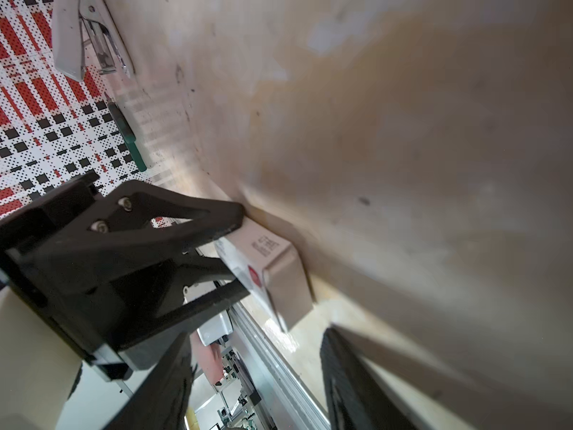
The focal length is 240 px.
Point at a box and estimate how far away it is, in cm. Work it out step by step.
Pixel: (261, 257)
Edges: (237, 229), (308, 311)
Apparent size = √((308 - 237)² + (311 - 229)²) = 108 px
Real size ≈ 4.2 cm
Distance = focal length × real size / apparent size = 240 × 4.2 / 108 = 9.3 cm
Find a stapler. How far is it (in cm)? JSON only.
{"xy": [67, 15], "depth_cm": 17.3}
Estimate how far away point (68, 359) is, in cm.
11.9
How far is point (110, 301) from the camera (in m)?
0.12
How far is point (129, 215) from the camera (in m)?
0.13
